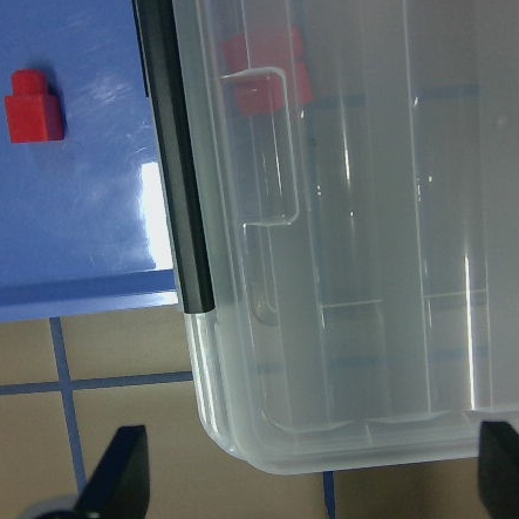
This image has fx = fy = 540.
How much space is there between your fingertips and the handle seen at 154,8? [metres] Round it.
=> roughly 0.22 meters
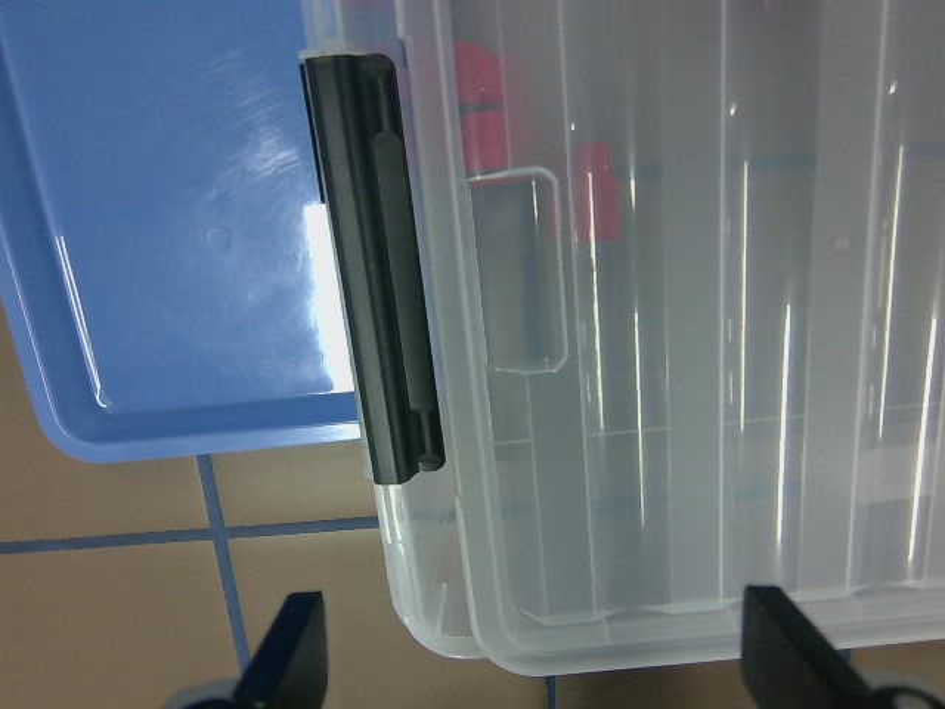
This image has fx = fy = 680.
How much space is there between your fingertips and the handle seen at 356,121? [metres] Round it.
=> roughly 0.18 meters
